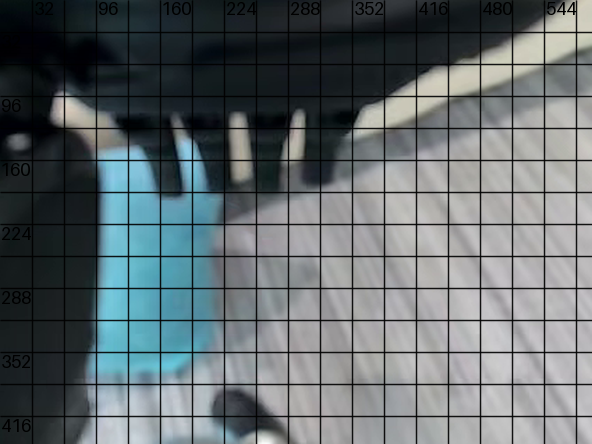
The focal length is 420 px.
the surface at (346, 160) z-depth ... 70.0cm
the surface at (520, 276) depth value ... 60.2cm
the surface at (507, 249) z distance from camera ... 61.5cm
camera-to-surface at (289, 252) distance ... 66.2cm
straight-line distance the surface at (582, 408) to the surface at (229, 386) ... 43.9cm
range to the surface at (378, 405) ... 57.4cm
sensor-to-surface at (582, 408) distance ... 54.4cm
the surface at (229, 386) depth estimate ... 60.8cm
